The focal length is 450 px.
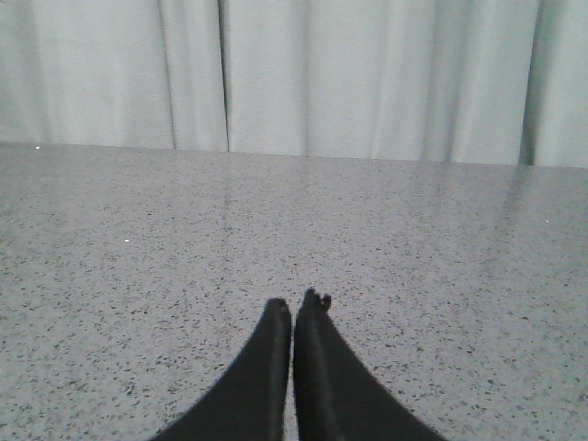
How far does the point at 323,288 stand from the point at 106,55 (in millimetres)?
434

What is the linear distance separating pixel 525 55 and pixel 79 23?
0.553m

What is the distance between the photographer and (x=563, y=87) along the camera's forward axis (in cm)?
58.6

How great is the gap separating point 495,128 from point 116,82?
49.7 centimetres

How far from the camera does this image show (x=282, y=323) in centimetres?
9.7

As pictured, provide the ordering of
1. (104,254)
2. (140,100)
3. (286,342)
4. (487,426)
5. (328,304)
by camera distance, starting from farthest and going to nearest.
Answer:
(140,100) > (104,254) > (328,304) > (487,426) > (286,342)

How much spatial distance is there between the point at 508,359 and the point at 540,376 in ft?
0.056

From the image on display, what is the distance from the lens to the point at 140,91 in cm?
58.3

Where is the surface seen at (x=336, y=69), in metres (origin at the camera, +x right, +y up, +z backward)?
(0.054, 0.171, -0.585)

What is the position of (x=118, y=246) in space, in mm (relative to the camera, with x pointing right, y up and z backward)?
(-138, -35, -355)

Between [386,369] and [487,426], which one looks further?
[386,369]

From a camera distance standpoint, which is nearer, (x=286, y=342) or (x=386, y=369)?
(x=286, y=342)

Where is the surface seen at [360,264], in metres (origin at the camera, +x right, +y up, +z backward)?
(0.050, -0.047, -0.345)

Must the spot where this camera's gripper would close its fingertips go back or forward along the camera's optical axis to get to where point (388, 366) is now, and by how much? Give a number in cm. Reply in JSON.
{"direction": "forward", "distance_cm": 12.7}

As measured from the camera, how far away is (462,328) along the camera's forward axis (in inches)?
10.89

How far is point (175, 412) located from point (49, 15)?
1.734ft

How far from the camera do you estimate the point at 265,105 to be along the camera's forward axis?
58.5cm

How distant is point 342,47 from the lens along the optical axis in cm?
57.3

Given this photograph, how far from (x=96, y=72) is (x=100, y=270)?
35.1cm

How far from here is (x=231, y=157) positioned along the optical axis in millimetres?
589

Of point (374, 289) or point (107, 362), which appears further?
point (374, 289)

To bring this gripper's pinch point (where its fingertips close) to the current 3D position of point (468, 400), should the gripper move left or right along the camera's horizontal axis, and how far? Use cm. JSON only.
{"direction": "right", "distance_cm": 8.5}

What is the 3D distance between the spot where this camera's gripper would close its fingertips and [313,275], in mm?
211

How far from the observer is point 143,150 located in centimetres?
60.4

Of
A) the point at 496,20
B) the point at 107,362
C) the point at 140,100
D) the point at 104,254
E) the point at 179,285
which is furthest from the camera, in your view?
the point at 140,100

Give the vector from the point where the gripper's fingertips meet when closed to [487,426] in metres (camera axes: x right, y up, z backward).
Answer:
(0.089, -0.070, -0.093)

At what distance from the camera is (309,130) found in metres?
0.622
